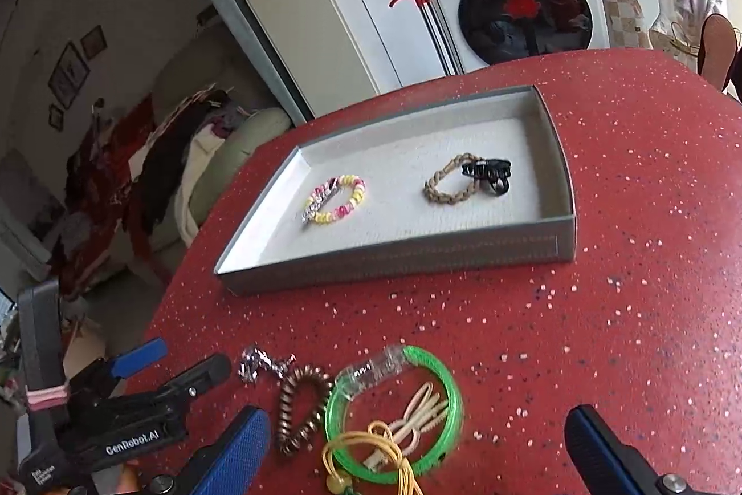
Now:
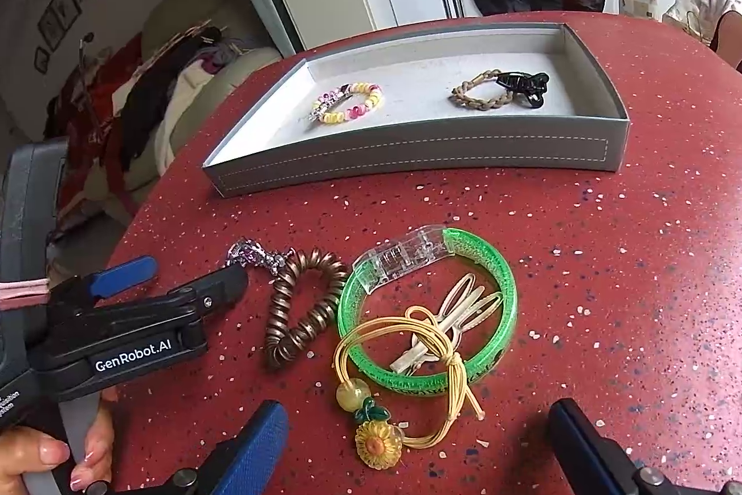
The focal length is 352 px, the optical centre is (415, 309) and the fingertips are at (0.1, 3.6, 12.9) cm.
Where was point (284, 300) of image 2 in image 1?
[287, 406]
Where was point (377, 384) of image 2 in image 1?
[354, 475]
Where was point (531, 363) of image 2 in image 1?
[474, 459]
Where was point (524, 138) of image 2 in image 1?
[478, 246]
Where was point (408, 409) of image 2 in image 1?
[379, 493]
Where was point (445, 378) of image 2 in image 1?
[399, 476]
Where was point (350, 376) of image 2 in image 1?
[336, 469]
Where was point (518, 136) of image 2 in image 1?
[473, 245]
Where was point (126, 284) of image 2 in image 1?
[143, 363]
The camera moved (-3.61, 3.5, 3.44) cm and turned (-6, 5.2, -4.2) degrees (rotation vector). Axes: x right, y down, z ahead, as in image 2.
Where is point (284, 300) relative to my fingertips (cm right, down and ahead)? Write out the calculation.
Same point in image 1: (287, 406)
Lens distortion: too large to triangulate
Estimated depth ~ 15.7 cm
Right of the camera ~ -6.2 cm
Down from the camera ~ -0.4 cm
From the fingertips = (right, down, depth) - fingertips = (-6.2, -0.4, 15.7) - (0.1, 3.6, 12.9) = (-6.3, -4.0, 2.8) cm
Would closing now pinch that exact spot? no
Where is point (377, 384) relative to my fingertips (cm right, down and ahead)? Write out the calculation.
Same point in image 1: (354, 475)
Lens distortion: too large to triangulate
Estimated depth ~ 14.0 cm
Right of the camera = (x - centre x) * depth / focal length = (377 - 415) * 14.0 / 352 = -1.5 cm
Down from the camera = (y - centre y) * depth / focal length = (384 - 309) * 14.0 / 352 = 3.0 cm
From the fingertips = (right, down, depth) - fingertips = (-1.5, 3.0, 14.0) - (0.1, 3.6, 12.9) = (-1.6, -0.6, 1.1) cm
Would closing now pinch that exact spot? maybe
